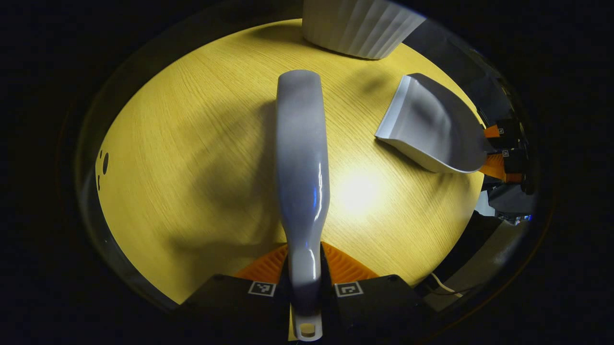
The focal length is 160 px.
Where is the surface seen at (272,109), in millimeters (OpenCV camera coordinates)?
(-35, -75, 140)

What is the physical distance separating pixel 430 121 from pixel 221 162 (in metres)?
0.291

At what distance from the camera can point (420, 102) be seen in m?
0.169

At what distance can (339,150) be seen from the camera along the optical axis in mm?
143

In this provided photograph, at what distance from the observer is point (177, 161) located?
0.399 ft

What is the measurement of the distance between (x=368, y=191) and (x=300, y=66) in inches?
7.43

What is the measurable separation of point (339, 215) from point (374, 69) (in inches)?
9.44

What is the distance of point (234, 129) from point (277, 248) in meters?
0.132

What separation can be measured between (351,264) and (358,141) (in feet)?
0.418

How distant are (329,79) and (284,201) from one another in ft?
0.551

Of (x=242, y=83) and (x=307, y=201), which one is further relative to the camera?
(x=242, y=83)

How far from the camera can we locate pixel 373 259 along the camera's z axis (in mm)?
133

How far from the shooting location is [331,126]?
145 mm

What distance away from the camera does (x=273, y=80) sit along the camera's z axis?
143 mm

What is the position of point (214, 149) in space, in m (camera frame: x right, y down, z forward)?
(-0.090, -0.028, 0.129)

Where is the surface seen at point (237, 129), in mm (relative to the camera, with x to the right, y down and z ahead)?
(-67, -50, 133)

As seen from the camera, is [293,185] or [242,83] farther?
[242,83]

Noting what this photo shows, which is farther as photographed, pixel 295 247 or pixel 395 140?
pixel 395 140

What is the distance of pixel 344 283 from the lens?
6.3 cm

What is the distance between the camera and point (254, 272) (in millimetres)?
79

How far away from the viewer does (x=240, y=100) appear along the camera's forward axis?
5.36 inches
